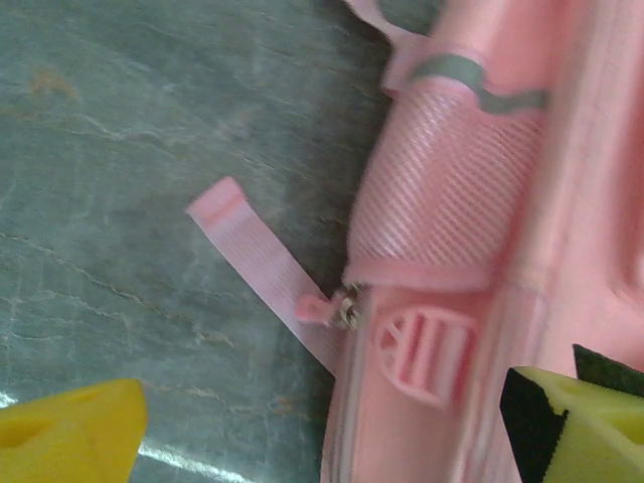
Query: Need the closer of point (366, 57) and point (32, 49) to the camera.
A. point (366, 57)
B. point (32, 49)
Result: B
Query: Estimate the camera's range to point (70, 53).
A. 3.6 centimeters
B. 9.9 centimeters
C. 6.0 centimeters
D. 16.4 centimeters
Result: D
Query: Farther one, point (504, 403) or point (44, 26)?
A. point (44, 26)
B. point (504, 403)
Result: A
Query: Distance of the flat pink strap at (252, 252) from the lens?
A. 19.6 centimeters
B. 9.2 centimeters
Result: A
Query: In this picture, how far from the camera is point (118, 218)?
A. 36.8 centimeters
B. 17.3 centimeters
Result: B
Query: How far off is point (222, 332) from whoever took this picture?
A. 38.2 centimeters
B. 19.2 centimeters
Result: B
